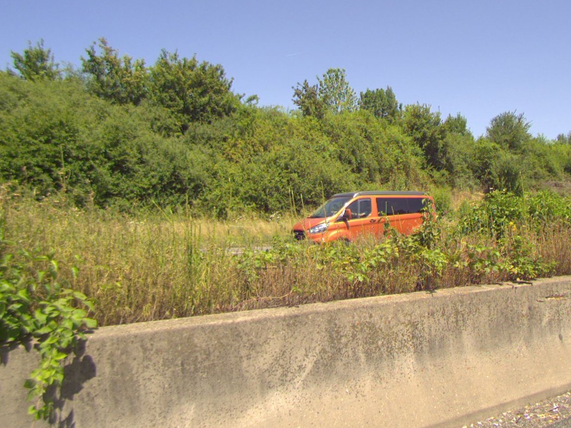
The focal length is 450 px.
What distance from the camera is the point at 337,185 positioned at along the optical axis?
1095 inches

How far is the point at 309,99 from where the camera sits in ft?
101

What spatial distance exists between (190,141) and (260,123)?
449cm

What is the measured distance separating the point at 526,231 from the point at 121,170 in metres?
21.6

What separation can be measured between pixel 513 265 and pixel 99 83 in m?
27.7

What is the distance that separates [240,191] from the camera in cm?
2514

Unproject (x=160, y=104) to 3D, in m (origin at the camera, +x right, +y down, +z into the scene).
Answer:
(-7.24, -6.16, 27.37)

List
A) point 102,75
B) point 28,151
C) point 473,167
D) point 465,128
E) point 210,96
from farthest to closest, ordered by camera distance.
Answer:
point 465,128 > point 473,167 > point 210,96 > point 102,75 > point 28,151

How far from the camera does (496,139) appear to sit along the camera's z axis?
120 ft

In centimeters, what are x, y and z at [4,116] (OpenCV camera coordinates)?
(-1273, -433, 2217)

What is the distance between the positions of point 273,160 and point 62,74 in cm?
1294

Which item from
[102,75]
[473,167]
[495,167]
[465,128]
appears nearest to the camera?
[102,75]

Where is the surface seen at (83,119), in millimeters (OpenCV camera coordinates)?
(-9658, -4430, 22982)

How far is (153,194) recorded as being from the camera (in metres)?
23.5

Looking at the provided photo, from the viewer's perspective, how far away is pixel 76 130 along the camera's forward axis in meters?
22.2

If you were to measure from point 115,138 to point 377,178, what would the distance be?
706 inches

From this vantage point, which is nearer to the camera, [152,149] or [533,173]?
[152,149]

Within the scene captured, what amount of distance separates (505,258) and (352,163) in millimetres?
26324

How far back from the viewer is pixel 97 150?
74.4 feet

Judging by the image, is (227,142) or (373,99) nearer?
(227,142)

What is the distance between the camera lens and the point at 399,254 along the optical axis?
11.1ft

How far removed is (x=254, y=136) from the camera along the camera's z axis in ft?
89.9

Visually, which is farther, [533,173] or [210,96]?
[533,173]
